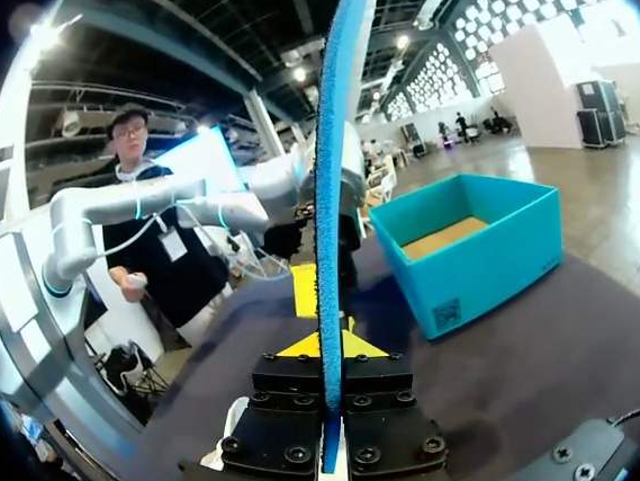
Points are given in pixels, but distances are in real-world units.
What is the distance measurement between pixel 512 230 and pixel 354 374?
1.024 ft

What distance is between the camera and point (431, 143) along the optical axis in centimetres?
662.6

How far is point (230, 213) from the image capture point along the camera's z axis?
0.50 m

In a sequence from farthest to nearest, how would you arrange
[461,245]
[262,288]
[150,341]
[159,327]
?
1. [159,327]
2. [150,341]
3. [262,288]
4. [461,245]

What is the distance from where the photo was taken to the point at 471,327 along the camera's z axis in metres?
0.28

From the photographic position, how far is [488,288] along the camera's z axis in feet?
0.90

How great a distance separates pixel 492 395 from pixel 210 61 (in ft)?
21.80

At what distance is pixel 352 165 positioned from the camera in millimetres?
311

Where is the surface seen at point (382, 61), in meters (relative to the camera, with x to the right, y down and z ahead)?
(2.095, -6.321, 6.376)

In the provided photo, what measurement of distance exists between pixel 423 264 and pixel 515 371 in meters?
0.19

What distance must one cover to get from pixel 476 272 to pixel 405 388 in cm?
26.8

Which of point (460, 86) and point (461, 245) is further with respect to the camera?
point (460, 86)

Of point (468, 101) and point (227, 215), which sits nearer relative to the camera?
point (227, 215)

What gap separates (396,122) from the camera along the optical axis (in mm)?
6721

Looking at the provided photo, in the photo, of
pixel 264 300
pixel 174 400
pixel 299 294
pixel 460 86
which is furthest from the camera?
pixel 460 86

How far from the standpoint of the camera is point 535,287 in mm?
260

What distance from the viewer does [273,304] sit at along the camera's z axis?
69.0 centimetres

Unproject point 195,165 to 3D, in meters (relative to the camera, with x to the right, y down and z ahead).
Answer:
(-1.034, -0.619, 1.690)

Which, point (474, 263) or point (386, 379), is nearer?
point (386, 379)

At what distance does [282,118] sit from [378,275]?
787.6cm

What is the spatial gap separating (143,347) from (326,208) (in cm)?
336.5

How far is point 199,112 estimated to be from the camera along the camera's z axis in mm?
5698

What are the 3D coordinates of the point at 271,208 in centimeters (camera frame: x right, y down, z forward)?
(-7.8, -5.1, 37.7)
